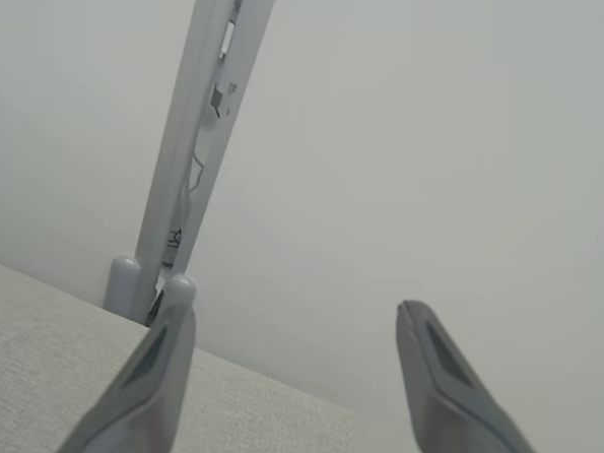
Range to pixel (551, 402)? Roughly 58.6 cm.
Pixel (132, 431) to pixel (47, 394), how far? Just about 28.1 cm.
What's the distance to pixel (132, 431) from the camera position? 7.5 cm.
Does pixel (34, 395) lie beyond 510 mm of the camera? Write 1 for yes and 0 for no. 0
